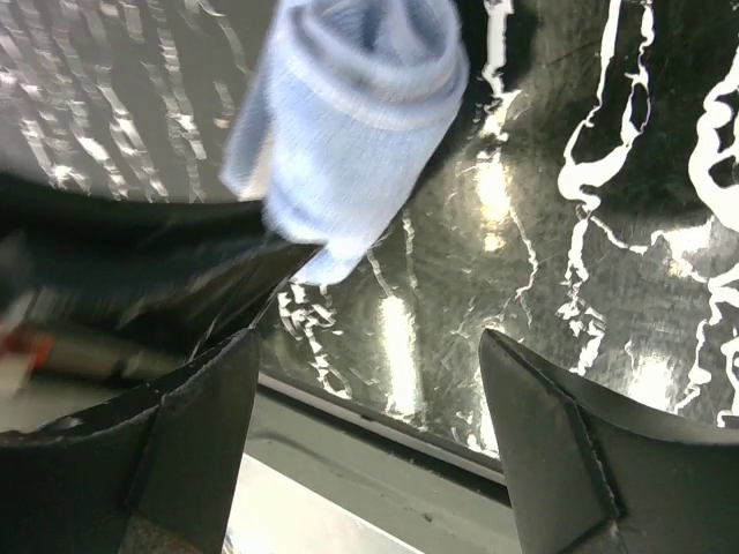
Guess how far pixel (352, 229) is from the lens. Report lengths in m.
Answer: ~0.175 m
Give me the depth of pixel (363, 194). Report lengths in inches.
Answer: ~6.3 in
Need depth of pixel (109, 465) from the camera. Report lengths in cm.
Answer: ~6.5 cm
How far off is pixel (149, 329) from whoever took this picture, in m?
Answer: ~0.158 m
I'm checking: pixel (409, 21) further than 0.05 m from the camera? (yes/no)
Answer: yes
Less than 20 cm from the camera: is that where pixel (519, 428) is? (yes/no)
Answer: yes
